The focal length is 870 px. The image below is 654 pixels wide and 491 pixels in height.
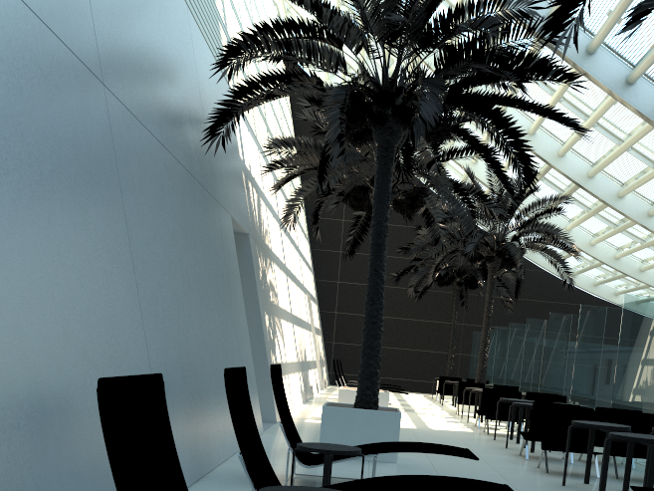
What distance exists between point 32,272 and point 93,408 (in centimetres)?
100

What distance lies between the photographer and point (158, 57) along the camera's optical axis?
997cm

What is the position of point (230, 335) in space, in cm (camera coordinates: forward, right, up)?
(1155, -127, -116)

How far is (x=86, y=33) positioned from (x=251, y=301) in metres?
8.60

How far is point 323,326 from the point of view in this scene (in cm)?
3604

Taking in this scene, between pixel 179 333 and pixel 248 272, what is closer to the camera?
pixel 179 333

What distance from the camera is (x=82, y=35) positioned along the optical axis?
7.03 m

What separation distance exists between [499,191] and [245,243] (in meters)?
10.2

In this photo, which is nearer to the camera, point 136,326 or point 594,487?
point 136,326

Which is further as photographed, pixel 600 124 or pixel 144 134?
pixel 600 124

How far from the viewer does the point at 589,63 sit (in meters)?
17.7

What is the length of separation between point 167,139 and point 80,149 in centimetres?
328

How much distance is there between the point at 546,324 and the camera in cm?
2180

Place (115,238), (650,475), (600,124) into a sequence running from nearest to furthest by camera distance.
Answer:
(115,238) → (650,475) → (600,124)

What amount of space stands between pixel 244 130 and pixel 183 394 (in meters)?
10.0

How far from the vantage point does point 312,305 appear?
31503 millimetres

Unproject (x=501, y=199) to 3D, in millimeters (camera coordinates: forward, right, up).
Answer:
(24002, 4679, 1218)

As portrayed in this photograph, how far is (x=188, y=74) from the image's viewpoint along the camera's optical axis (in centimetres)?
1182

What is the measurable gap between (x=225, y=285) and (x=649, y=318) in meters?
6.63

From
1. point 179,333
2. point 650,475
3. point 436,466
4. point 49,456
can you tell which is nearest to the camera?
point 49,456

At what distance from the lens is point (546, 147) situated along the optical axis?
23.7 m

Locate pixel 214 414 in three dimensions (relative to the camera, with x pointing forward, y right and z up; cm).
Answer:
(946, -124, -182)

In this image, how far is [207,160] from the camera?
1217cm
